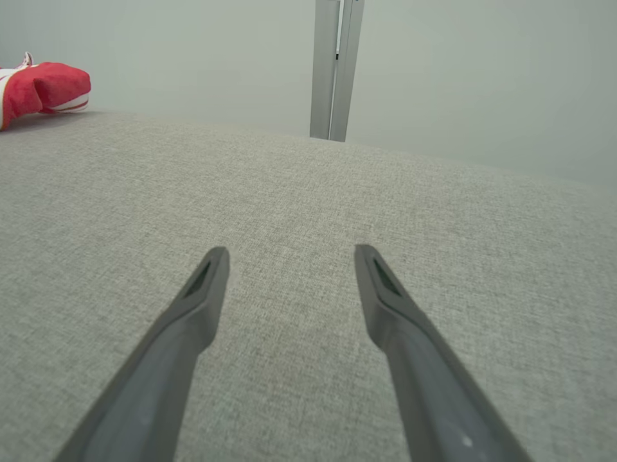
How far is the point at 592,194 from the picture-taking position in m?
0.237

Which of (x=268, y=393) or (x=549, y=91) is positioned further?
(x=549, y=91)

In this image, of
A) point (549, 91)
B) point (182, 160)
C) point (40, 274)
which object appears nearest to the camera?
point (40, 274)

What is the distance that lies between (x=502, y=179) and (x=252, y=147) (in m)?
0.194

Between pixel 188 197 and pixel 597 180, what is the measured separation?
2.056 feet

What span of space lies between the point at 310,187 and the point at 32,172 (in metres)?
0.206

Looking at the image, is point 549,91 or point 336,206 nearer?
point 336,206

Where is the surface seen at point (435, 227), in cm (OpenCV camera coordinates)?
(7.1, -0.2, 18.6)

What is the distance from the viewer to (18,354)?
109 millimetres

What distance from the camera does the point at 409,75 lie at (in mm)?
521

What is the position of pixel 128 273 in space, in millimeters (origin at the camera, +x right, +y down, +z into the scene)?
(-85, 20, 142)

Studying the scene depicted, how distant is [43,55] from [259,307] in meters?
1.006

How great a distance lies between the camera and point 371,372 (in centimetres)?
11.5

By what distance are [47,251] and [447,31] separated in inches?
21.88

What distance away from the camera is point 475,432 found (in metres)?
0.056

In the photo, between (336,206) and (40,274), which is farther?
(336,206)

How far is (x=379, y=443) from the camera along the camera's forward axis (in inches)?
3.86

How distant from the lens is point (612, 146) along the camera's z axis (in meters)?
0.491

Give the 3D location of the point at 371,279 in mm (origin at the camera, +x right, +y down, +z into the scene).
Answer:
(18, 14, 93)

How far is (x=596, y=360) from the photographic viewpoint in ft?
0.411

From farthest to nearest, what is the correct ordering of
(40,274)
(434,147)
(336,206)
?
(434,147)
(336,206)
(40,274)

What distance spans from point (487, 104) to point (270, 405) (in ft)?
1.839

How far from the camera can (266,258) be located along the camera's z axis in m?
0.155
